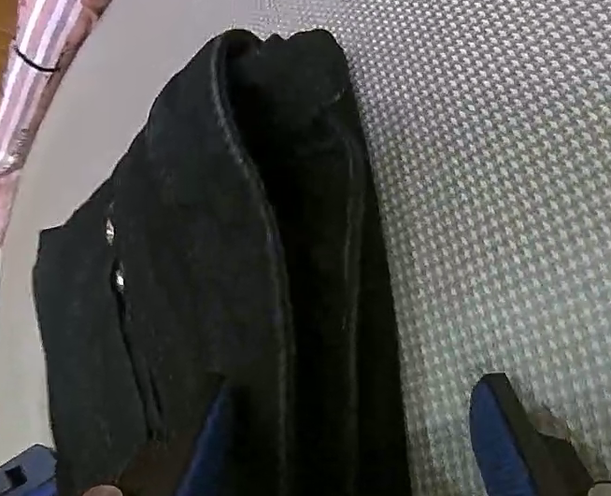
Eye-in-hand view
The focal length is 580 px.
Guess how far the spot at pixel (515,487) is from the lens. 3.3 in.
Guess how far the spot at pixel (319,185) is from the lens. 6.0 in.
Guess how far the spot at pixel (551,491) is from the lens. 3.0 in.
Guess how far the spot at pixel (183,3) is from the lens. 12.8 in.
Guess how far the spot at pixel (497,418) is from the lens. 3.8 in.
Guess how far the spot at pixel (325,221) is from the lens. 5.8 in.
